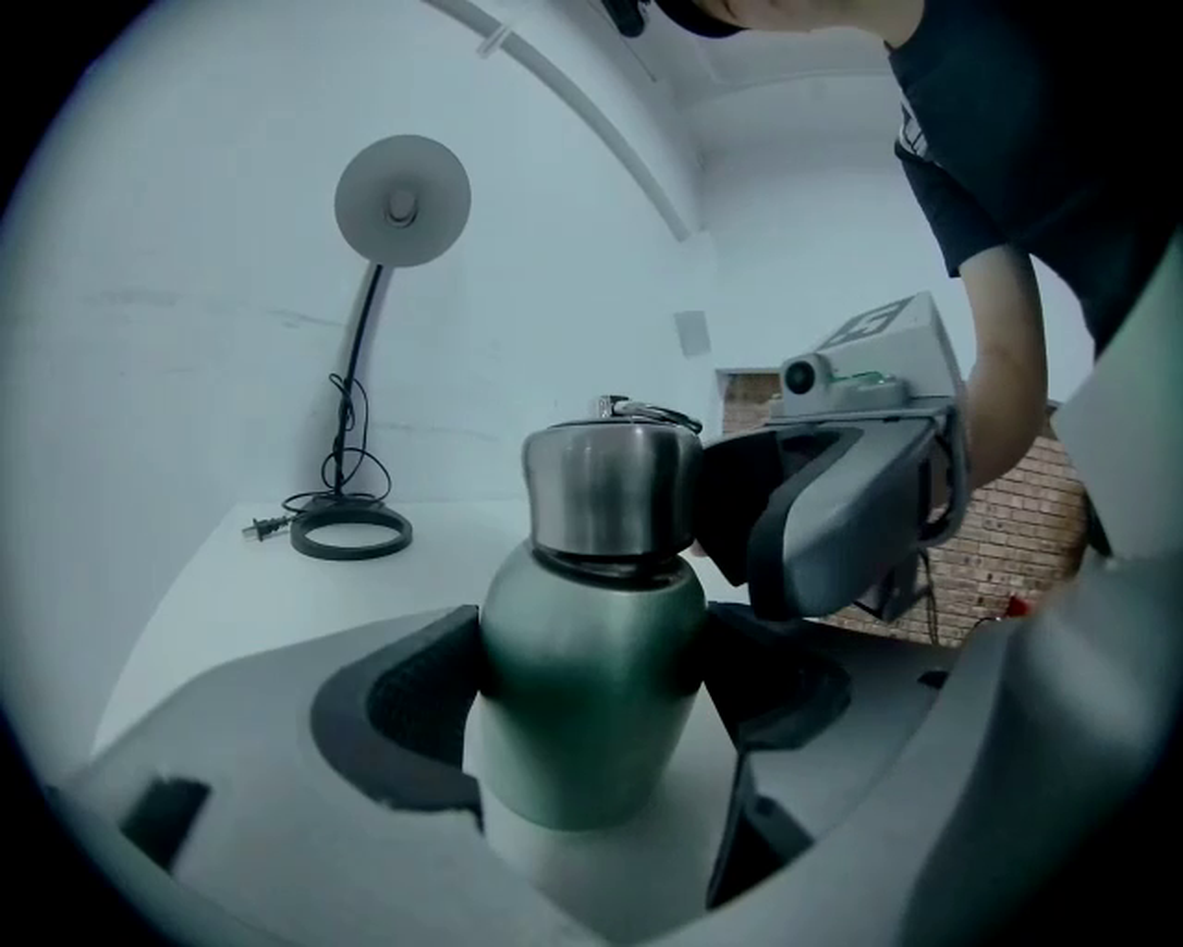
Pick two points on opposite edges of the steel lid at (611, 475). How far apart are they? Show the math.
Real span ≈ 3.9 cm
Edge pixels: (611, 418), (611, 561)
Span in pixels = 561 - 418 = 143 px
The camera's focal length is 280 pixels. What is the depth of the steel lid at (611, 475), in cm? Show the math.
Distance from the camera = focal length · real span / span in pixels = 280 · 3.9 / 143 = 7.6 cm
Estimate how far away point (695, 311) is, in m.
1.19
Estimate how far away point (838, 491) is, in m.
0.05
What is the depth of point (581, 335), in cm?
78.3
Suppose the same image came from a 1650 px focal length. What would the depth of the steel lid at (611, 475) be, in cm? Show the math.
Distance from the camera = focal length · real span / span in pixels = 1650 · 3.9 / 143 = 45.0 cm
